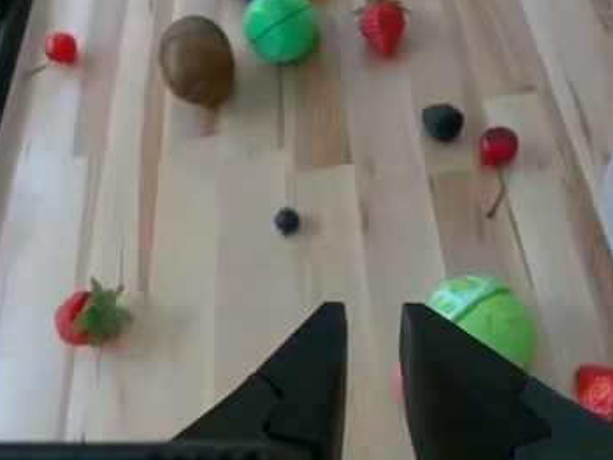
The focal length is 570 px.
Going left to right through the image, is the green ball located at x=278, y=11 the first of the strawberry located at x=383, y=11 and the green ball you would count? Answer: yes
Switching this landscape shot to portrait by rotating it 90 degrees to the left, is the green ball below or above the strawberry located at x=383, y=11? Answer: below
